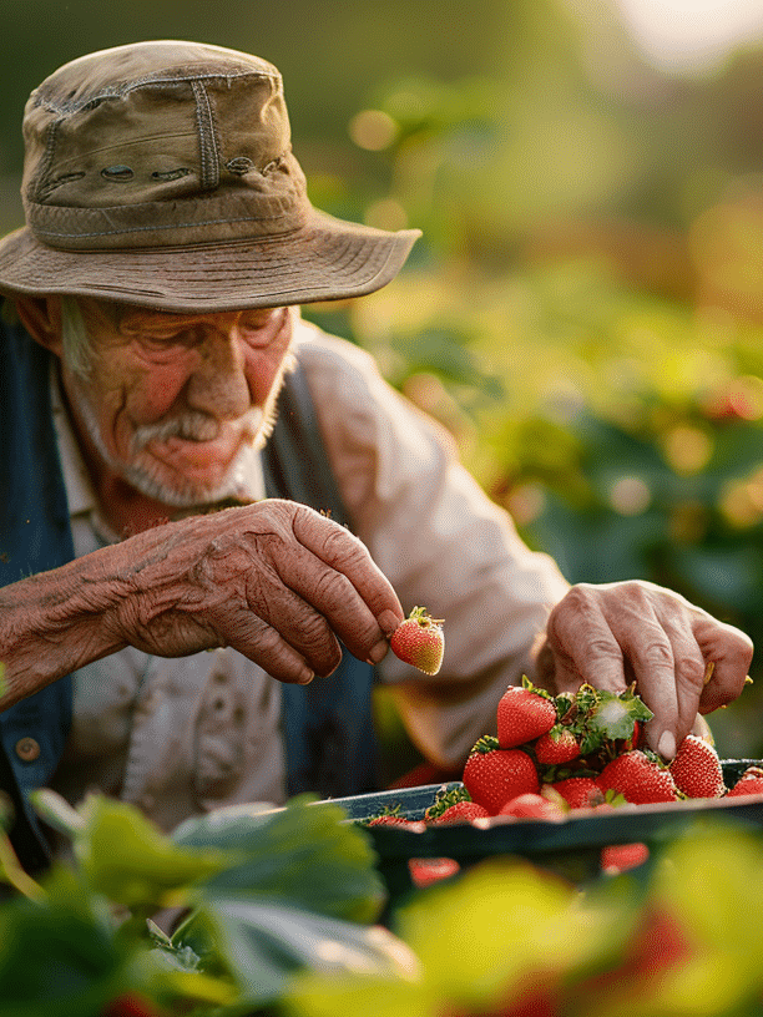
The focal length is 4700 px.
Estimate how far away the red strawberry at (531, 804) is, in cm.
226.7
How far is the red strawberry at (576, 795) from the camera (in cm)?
238.6
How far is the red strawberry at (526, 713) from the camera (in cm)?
240.9
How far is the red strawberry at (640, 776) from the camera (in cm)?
238.4
